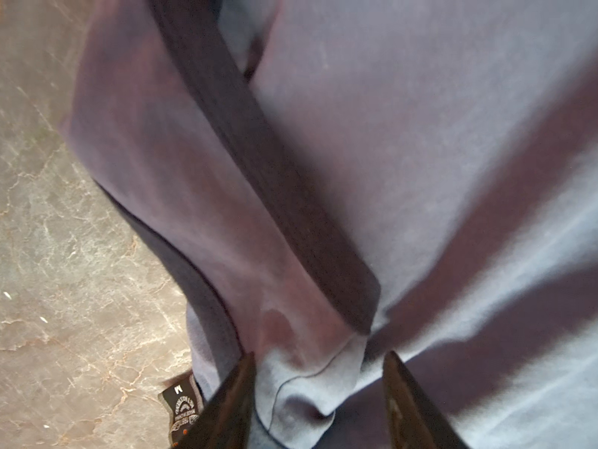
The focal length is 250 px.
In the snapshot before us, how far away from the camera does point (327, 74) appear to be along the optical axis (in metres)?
0.083

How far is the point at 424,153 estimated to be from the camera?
8.3cm

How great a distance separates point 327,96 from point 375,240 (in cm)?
5.5

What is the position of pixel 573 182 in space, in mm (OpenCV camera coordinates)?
(84, -12, 70)

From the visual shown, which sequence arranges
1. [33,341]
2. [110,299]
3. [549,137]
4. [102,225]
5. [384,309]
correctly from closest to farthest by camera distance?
[549,137], [384,309], [102,225], [110,299], [33,341]

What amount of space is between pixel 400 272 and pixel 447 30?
0.266 feet

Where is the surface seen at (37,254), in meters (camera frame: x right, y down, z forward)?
(-0.162, 0.017, 0.170)

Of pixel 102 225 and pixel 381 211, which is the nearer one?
pixel 381 211

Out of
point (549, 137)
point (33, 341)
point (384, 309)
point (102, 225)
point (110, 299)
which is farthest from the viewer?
point (33, 341)

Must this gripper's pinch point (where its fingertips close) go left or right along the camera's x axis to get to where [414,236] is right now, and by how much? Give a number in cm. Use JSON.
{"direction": "right", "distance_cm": 3.9}

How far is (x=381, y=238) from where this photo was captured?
0.102 m

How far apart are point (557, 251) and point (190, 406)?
0.221 metres

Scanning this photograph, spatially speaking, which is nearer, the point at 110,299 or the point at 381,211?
the point at 381,211

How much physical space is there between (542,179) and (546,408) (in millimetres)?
98

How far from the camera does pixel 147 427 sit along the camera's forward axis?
20.9 centimetres

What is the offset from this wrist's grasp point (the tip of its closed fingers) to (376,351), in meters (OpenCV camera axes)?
(0.030, 0.008, 0.023)

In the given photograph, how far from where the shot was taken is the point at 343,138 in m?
0.091

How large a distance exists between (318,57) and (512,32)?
0.182ft

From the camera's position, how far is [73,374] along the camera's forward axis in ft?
0.689

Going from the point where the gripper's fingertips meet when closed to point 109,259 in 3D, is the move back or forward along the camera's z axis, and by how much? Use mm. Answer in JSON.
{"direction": "forward", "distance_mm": 59}

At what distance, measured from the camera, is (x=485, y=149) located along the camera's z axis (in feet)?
0.252

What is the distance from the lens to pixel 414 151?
8.4 cm

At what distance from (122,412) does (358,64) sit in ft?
0.906

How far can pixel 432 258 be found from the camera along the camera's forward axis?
0.099m

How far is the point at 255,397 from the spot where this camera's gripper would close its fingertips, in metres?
0.026

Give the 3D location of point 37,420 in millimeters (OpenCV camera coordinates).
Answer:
(-241, 170, 254)

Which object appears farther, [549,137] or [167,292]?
[167,292]
